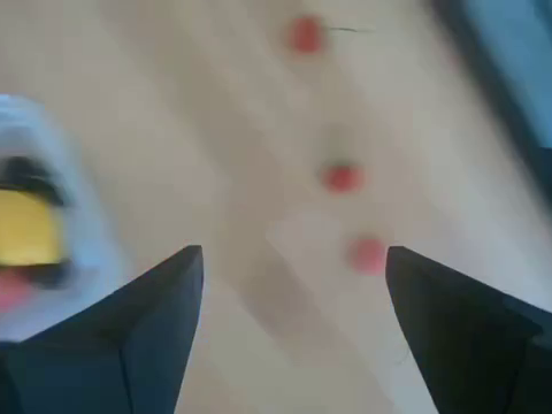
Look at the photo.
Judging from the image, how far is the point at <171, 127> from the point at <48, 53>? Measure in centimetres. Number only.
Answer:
9
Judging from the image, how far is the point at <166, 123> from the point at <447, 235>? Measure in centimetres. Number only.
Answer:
26
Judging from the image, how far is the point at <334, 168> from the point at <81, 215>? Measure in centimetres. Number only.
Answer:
19
